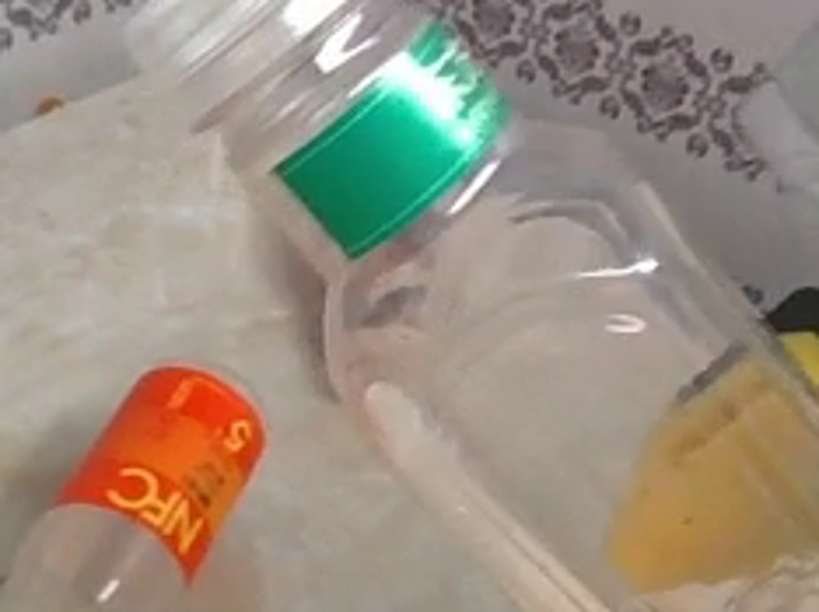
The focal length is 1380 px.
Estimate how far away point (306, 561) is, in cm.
54.9
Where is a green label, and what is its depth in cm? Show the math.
Location: (425, 117)
Opposite edges: (317, 217), (480, 70)
Size in the image = √((480 - 317)² + (217 - 70)²) = 219 px
Physical size ≈ 3.4 cm
Distance from the camera = focal length × physical size / size in the image = 1380 × 3.4 / 219 = 21.4 cm
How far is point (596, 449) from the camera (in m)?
0.217
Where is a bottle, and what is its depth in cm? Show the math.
Location: (579, 393)
Opposite edges: (375, 435), (653, 195)
Size in the image = √((653 - 375)² + (435 - 195)²) = 367 px
Physical size ≈ 5.8 cm
Distance from the camera = focal length × physical size / size in the image = 1380 × 5.8 / 367 = 21.8 cm
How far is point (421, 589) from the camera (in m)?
0.549
